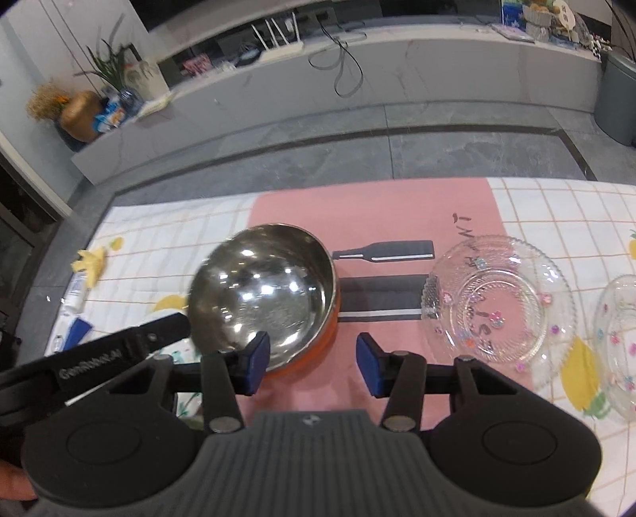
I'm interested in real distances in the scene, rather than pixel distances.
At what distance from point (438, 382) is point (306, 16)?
1.42 meters

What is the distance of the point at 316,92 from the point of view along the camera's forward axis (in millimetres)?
1081

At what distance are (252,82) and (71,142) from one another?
141.6 centimetres

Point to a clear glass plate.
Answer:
[497, 298]

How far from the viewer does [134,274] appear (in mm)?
375

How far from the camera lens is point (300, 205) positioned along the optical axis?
1.138ft

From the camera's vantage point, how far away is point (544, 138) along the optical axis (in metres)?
0.79

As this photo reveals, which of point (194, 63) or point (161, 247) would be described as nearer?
point (161, 247)

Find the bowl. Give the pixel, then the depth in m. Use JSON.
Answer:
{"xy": [262, 290], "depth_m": 0.215}

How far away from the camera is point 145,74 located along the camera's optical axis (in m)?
1.17

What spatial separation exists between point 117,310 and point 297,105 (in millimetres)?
1123

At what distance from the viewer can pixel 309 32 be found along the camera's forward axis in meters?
1.00

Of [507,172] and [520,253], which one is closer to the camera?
[520,253]

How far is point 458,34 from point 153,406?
1.34 m

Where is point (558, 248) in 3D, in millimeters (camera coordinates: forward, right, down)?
(223, 246, -19)

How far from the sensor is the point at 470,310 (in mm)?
225

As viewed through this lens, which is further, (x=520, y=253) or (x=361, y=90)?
(x=361, y=90)

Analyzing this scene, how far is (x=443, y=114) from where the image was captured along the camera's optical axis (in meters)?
0.99

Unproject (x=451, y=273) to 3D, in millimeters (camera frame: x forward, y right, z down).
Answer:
(247, 124, 5)
